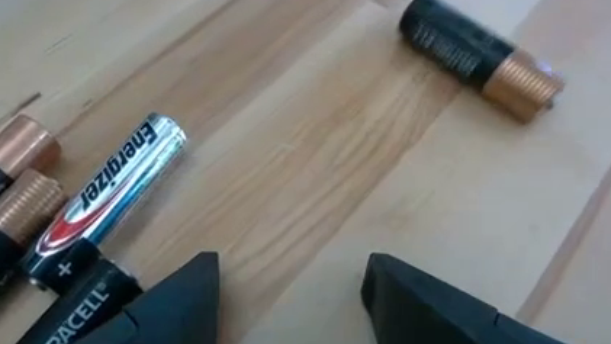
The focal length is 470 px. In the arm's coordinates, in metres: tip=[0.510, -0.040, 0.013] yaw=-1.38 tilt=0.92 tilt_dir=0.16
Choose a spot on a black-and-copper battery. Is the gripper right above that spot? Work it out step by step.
Black-and-copper battery: pixel (479, 54)
Going straight down, the gripper lands at: (297, 280)
Error right in the image ≈ 0.051 m
Error up in the image ≈ 0.060 m
Image right, in the arm's axes = (cos(yaw), sin(yaw)) = (cos(-1.38), sin(-1.38)) = (0.190, -0.982)
Image up, in the arm's axes = (-sin(yaw), cos(yaw)) = (0.982, 0.190)
Move = error right * image right + error up * image up = 0.051 * (0.190, -0.982) + 0.060 * (0.982, 0.190) = (0.069, -0.039) m
Goal = tip + move = (0.510, -0.040) + (0.069, -0.039) = (0.579, -0.079) m
Length of the move = sqrt(0.069^2 + (-0.039)^2) = 0.079 m
Lined up (within 0.02 m)? 0.079 >= 0.02, so no
